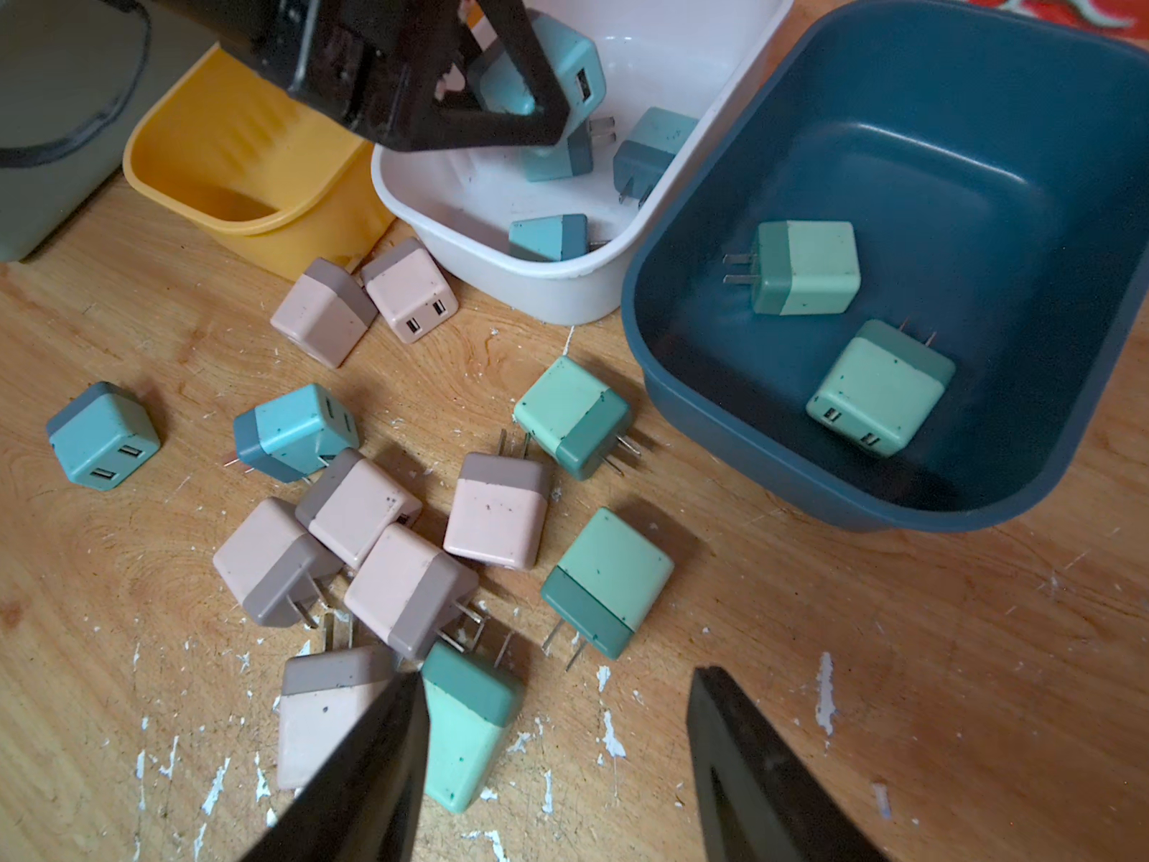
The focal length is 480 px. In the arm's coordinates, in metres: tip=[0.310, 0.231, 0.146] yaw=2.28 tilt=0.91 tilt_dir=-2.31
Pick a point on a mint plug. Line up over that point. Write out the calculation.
Mint plug: at (472, 723)
Spot straight below the gripper: (603, 678)
Gap right in the picture ≈ -0.050 m
Gap up in the picture ≈ -0.015 m
Picture right, in the arm's axes = (cos(yaw), sin(yaw)) = (cos(2.28), sin(2.28)) = (-0.651, 0.759)
Picture up, in the arm's axes = (-sin(yaw), cos(yaw)) = (-0.759, -0.651)
Move = gap right × picture right + gap up × picture up = -0.050 × (-0.651, 0.759) + (-0.015) × (-0.759, -0.651) = (0.044, -0.028) m
Target = tip + move = (0.310, 0.231) + (0.044, -0.028) = (0.354, 0.203) m
Distance to move = √(0.044² + (-0.028)²) = 0.052 m
Lined up before moving (within 0.02 m)? 0.052 ≥ 0.02, so no
